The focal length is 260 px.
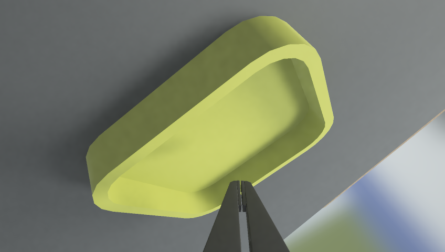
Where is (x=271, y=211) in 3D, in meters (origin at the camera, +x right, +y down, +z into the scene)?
(0.072, 0.127, 0.378)

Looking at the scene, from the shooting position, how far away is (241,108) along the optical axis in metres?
0.137

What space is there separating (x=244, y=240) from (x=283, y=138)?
0.340 meters

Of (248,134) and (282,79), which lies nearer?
(282,79)

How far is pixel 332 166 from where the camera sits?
0.333 metres

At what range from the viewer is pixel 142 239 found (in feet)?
0.760

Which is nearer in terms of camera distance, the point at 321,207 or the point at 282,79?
the point at 282,79

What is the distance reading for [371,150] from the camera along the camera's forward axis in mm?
362

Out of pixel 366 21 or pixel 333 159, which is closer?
pixel 366 21

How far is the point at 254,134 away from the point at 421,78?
0.177 meters

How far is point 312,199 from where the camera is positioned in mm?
447

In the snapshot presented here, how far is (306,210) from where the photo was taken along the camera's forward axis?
0.510 metres

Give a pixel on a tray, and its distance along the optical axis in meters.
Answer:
[223, 132], 0.148 meters

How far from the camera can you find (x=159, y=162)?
0.143 meters

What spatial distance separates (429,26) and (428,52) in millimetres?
37

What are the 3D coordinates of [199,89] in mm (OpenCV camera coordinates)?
(-8, -14, 95)

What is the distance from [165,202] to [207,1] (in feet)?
0.386

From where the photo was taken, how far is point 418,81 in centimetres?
23.3
